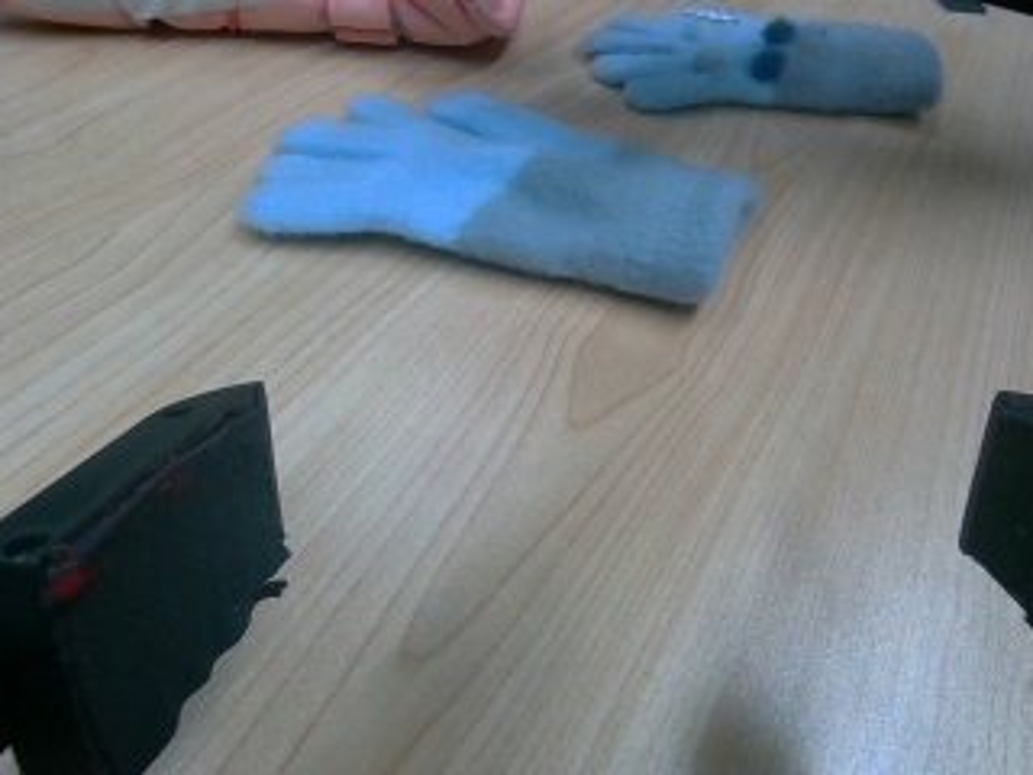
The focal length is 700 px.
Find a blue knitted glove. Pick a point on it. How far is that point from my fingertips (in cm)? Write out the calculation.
Where the fingertips would meet: at (618, 428), depth ≈ 11.2 cm
Blue knitted glove: at (685, 56), depth ≈ 26.4 cm
Forward = object depth - fingertip depth = 26.4 - 11.2 = 15.2 cm
Right of the fingertips ≈ 4.0 cm
Down from the fingertips ≈ -13.2 cm
Total distance = √(forward² + right² + down²) = √(15.2² + 4.0² + (-13.2)²) = 20.5 cm
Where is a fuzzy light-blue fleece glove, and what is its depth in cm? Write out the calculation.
Location: (466, 175)
Opposite edges: (279, 147), (743, 225)
Apparent size = √((743 - 279)² + (225 - 147)²) = 471 px
Real size ≈ 13.2 cm
Depth = focal length · real size / apparent size = 700 · 13.2 / 471 = 19.6 cm
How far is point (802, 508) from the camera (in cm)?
14.1
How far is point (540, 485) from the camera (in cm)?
13.9
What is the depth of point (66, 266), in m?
0.169
